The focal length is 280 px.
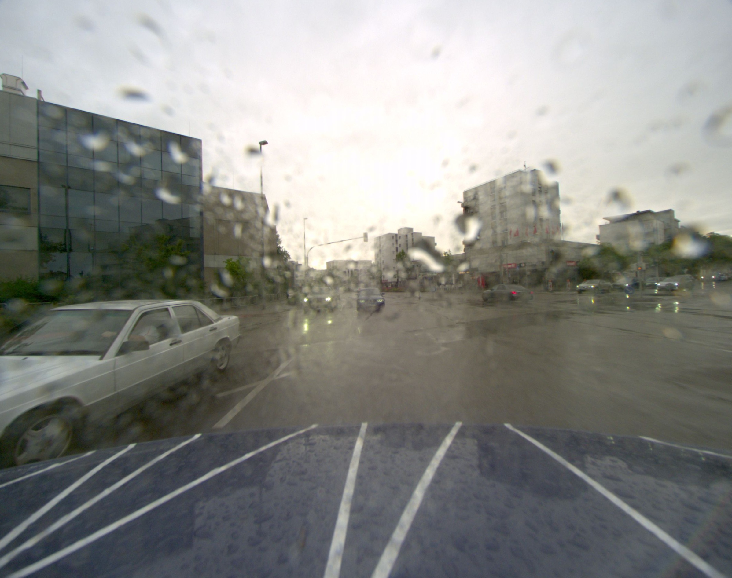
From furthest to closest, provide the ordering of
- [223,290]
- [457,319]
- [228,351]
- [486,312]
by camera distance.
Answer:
[223,290], [486,312], [457,319], [228,351]

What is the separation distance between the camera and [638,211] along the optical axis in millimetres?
70102

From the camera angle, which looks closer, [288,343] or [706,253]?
[288,343]

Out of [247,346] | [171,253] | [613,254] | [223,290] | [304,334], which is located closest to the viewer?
[247,346]

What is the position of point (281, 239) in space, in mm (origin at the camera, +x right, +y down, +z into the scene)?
(-16656, -9832, 54804)

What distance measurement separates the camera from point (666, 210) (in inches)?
2749

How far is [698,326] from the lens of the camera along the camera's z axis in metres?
10.6

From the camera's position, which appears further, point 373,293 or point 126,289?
point 126,289

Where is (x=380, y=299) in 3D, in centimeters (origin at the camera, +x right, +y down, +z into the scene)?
(90, 67, 1783)

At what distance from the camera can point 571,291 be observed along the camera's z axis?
111ft

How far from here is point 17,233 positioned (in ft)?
61.9

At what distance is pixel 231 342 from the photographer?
5.36 meters

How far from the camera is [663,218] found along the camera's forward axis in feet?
231

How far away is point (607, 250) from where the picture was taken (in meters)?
43.4

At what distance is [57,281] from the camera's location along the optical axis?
1743cm

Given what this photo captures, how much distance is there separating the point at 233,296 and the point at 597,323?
25.5 metres

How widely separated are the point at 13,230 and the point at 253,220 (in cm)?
2257

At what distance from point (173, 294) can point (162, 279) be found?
51.9 inches

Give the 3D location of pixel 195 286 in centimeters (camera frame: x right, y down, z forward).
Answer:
(-1222, -18, 1986)

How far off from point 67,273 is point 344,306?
20.3m

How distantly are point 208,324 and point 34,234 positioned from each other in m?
25.4

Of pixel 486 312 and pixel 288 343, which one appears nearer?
pixel 288 343

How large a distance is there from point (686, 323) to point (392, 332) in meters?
12.2
